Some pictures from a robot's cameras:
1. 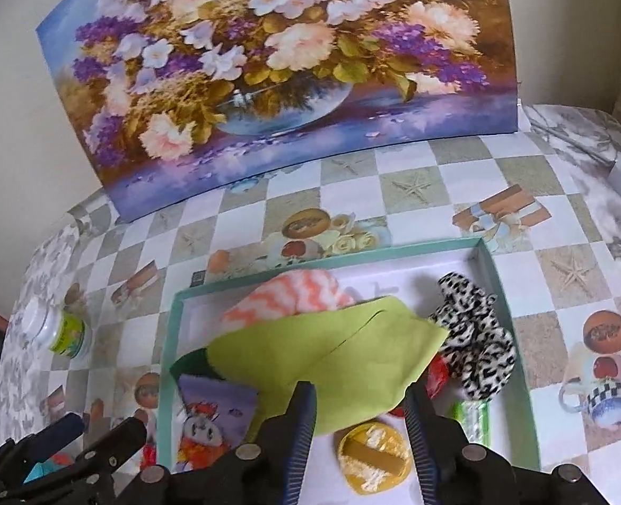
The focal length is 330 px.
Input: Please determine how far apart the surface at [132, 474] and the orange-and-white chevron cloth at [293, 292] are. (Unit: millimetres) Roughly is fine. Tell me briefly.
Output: About 271 mm apart.
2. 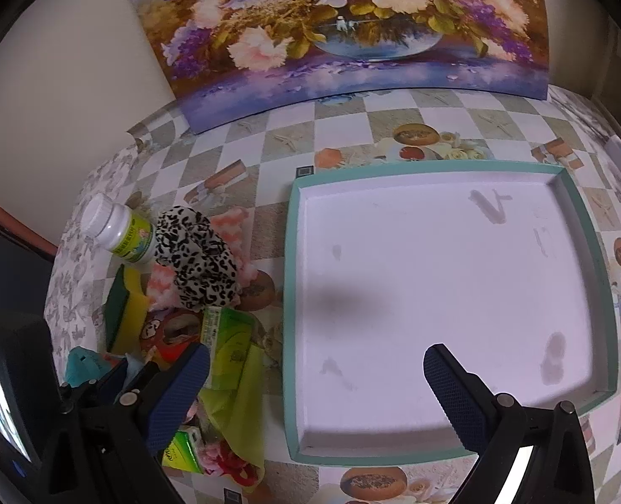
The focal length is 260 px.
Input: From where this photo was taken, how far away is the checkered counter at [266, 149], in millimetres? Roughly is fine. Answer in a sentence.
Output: The depth is 300 mm.
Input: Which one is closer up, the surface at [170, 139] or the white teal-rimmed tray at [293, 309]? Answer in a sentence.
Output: The white teal-rimmed tray at [293, 309] sits closer.
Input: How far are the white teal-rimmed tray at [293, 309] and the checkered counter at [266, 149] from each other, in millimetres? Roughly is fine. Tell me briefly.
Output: Around 206 mm.
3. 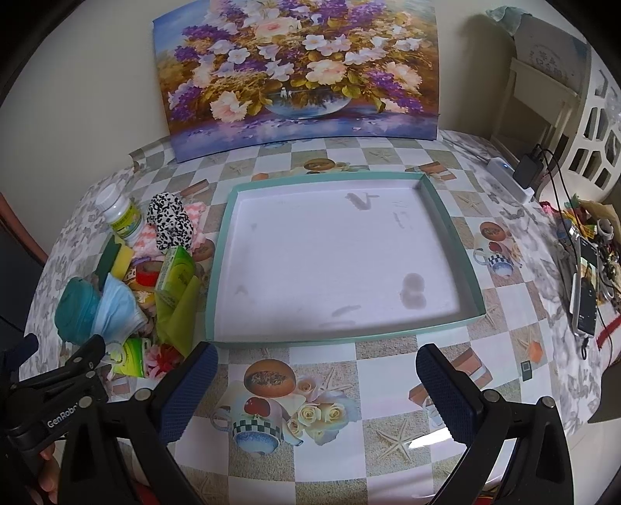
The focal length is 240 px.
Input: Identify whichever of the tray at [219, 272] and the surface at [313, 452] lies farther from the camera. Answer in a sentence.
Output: That would be the tray at [219, 272].
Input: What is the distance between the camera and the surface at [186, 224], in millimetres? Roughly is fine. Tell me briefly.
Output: Maybe 275 mm.
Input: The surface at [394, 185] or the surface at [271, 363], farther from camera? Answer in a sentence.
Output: The farther one is the surface at [394, 185].
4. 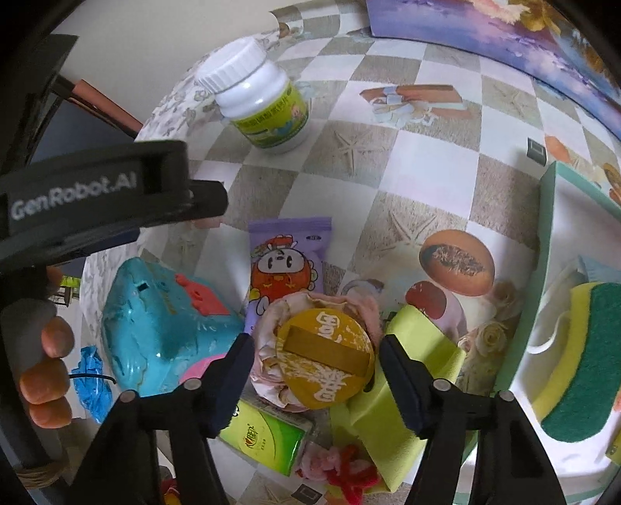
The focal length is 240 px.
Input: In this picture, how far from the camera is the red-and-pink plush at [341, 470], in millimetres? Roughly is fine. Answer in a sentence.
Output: It's 112 mm away.
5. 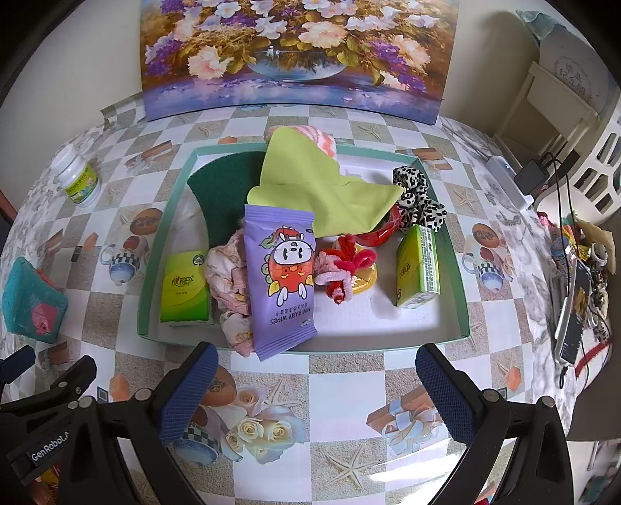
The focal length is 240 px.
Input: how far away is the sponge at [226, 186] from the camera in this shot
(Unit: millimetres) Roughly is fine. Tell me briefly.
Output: About 180 mm from the camera.
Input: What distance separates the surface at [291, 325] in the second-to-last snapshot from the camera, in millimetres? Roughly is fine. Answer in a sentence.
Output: Its depth is about 116 mm.
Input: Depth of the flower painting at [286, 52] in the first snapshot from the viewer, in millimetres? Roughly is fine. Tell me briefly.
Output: Around 316 mm.
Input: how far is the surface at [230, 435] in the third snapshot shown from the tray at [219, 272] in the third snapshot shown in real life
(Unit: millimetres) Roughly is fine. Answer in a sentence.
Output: It's about 180 mm.
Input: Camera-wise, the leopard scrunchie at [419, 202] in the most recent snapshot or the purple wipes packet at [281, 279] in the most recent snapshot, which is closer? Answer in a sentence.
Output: That would be the purple wipes packet.
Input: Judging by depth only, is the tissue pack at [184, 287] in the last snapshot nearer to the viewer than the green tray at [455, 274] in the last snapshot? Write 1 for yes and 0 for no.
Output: 1
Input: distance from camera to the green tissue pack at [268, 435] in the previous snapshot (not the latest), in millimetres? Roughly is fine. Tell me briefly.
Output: Somewhere near 129 mm.
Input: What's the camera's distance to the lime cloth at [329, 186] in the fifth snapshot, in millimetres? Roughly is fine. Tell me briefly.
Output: Close to 184 mm.
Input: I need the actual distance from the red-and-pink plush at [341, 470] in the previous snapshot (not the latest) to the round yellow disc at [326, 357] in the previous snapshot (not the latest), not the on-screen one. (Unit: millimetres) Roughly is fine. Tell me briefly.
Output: Just about 85 mm.
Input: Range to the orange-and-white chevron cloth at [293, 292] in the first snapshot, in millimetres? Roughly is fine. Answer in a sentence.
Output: It's 202 mm away.
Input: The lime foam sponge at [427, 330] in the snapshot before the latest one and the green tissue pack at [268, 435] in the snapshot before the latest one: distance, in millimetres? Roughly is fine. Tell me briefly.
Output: About 121 mm, straight-line.
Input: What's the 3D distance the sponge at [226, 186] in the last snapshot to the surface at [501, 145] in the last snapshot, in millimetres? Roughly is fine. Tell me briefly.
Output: Estimated: 652 mm.
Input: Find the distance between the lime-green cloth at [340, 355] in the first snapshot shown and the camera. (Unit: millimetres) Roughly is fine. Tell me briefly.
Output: About 209 mm.
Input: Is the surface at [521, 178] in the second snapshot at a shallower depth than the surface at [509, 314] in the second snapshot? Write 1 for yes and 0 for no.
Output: 0
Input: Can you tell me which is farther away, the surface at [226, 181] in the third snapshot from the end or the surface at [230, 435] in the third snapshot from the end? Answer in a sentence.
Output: The surface at [226, 181] in the third snapshot from the end sits farther back.
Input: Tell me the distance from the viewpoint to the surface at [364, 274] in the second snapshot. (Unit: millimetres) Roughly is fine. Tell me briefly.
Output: Somewhere near 204 mm.
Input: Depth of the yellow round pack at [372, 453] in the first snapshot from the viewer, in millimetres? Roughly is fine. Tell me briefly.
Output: About 182 mm.
